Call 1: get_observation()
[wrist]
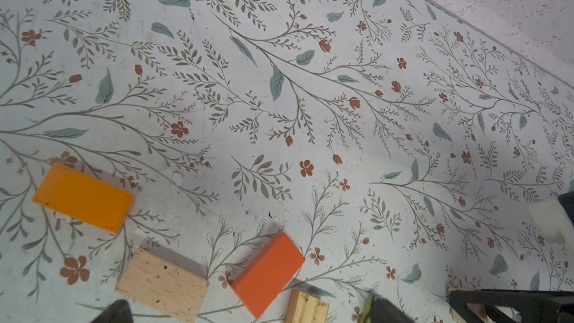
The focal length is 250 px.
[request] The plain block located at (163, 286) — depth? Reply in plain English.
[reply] 181 millimetres, roughly.
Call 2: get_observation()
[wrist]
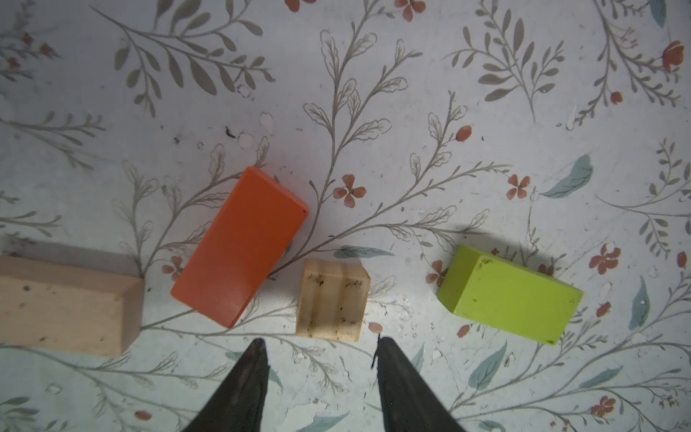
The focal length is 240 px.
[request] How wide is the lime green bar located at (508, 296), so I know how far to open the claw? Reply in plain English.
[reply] Around 30 millimetres across.
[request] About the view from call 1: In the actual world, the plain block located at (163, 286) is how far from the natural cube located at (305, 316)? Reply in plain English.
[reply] Best guess: 114 millimetres.
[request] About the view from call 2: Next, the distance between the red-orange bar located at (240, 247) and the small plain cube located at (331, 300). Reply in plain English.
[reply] About 44 millimetres.
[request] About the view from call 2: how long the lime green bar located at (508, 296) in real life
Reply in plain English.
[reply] Probably 62 millimetres.
